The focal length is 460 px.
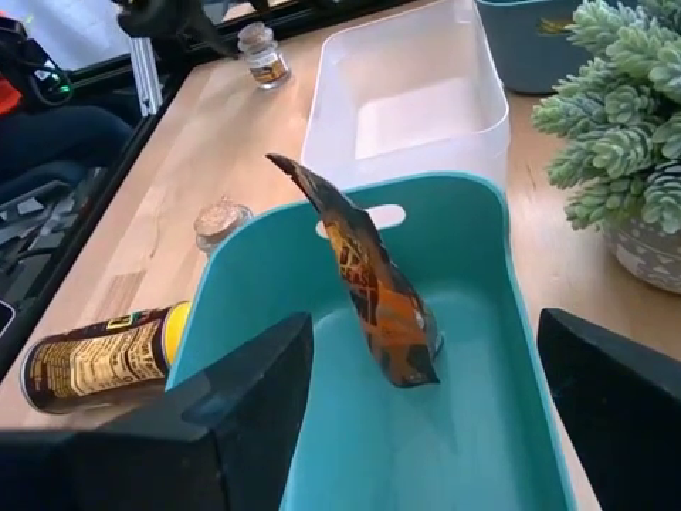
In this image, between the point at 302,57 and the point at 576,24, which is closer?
the point at 576,24

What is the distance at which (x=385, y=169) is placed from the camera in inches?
10.60

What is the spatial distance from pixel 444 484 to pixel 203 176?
35.7 cm

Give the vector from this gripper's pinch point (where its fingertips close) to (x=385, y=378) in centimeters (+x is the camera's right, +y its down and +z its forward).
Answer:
(0.5, 4.7, 13.5)

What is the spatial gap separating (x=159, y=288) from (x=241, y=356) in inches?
12.19

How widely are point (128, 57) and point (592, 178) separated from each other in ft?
2.29

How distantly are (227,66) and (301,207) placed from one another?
1.517ft

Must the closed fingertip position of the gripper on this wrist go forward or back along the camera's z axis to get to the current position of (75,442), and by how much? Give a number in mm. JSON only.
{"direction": "back", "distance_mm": 70}

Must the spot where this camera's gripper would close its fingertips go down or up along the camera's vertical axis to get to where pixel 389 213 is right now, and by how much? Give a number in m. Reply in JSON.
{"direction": "up", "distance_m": 0.040}

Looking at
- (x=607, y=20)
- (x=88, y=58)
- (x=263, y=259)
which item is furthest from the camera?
(x=88, y=58)

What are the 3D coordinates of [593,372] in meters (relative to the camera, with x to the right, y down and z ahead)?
(0.046, 0.021, 0.079)

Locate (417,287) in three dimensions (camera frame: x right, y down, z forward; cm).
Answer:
(4.5, 1.8, 26.0)

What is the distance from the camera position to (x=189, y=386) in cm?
7.1

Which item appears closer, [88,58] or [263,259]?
[263,259]

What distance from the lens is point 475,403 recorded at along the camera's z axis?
0.22m

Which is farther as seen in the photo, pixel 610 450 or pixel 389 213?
pixel 389 213

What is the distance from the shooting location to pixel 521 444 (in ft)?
0.65

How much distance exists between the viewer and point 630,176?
17.1 centimetres

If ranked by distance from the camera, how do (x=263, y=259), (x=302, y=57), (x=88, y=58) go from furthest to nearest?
1. (x=88, y=58)
2. (x=302, y=57)
3. (x=263, y=259)

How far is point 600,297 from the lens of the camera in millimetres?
232

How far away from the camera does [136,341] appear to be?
0.871ft

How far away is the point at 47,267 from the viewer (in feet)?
1.43

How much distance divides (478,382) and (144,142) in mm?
485

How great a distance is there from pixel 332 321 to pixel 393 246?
0.207ft

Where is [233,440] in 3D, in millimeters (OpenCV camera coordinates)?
(-15, 26, 66)

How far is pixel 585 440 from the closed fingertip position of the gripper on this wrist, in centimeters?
4.0

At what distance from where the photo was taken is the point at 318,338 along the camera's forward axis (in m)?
0.27
